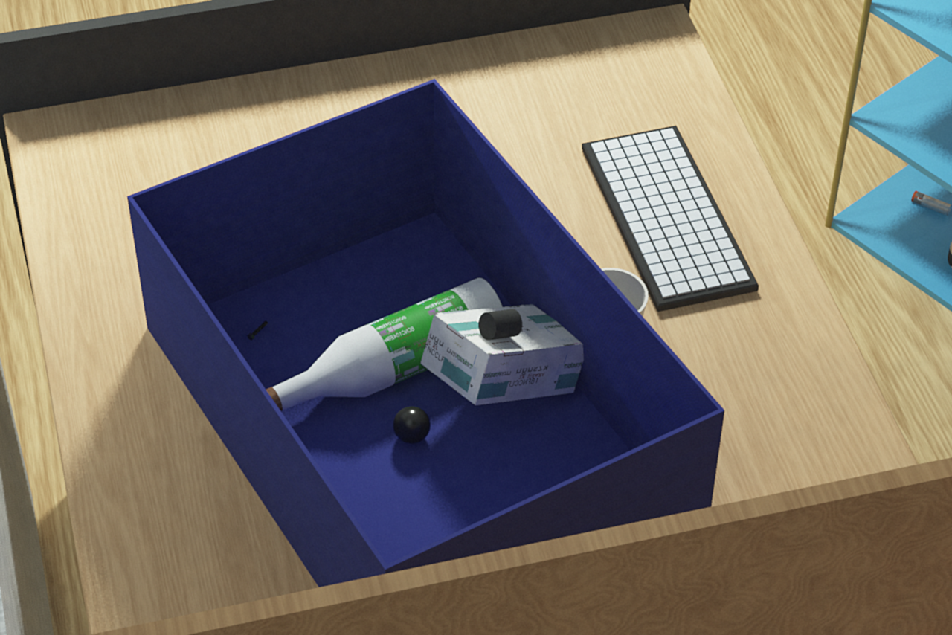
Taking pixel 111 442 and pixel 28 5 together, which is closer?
pixel 111 442

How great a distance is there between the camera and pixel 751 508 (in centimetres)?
189.8

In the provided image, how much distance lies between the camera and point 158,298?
2.506 m

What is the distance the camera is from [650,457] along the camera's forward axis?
222.6 cm

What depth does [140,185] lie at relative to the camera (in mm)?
2780

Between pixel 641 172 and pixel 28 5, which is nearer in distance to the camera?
pixel 641 172

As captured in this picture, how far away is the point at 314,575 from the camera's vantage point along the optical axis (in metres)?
2.350

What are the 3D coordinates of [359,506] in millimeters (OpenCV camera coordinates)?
(-130, 211, 2427)

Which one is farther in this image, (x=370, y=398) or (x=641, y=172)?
(x=641, y=172)

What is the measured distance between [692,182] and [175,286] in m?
0.717

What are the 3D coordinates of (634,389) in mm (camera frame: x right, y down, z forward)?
(176, 80, 2411)

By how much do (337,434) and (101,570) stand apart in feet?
1.029

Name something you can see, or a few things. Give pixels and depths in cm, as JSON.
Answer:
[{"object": "ball", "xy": [411, 424], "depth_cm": 245.9}, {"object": "box", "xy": [503, 360], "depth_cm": 241.4}]

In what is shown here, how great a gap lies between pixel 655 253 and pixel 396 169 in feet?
1.102

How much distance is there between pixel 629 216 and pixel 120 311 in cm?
64.1

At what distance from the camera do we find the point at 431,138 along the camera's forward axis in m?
2.651

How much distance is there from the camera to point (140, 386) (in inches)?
100.39

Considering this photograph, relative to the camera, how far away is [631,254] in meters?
2.699
